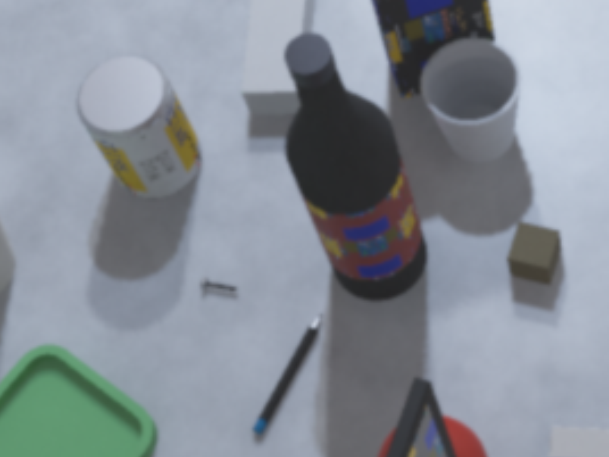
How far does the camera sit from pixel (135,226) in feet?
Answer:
4 ft
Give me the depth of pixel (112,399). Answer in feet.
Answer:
4 ft
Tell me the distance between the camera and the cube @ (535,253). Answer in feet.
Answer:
4 ft
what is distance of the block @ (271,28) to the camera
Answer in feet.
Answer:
4 ft
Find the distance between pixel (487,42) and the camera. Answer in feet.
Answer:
4 ft
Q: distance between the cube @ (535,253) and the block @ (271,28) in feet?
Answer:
1 ft
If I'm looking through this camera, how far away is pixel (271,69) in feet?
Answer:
4 ft
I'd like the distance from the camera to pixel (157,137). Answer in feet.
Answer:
4 ft
